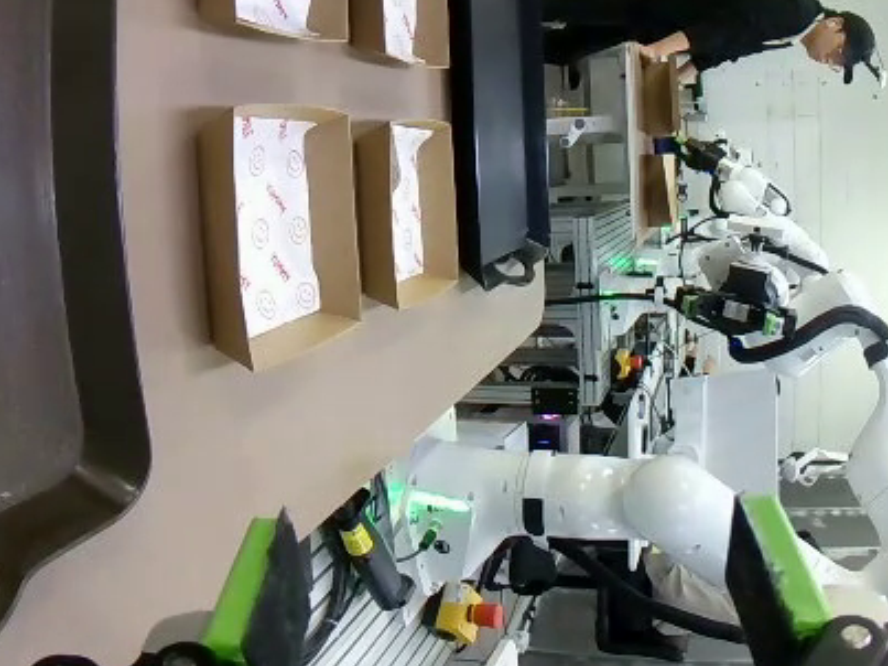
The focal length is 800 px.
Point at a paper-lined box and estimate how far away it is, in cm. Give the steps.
Pixel: (274, 162)
Edge pixels: (273, 107), (287, 358)
Size in pixels = √((287 - 273)² + (358 - 107)²) = 251 px
Actual size ≈ 15.4 cm
Depth = focal length · actual size / size in pixels = 800 · 15.4 / 251 = 49.1 cm
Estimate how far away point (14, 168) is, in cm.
28.2
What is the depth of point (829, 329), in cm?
98.7
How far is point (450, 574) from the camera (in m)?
1.034
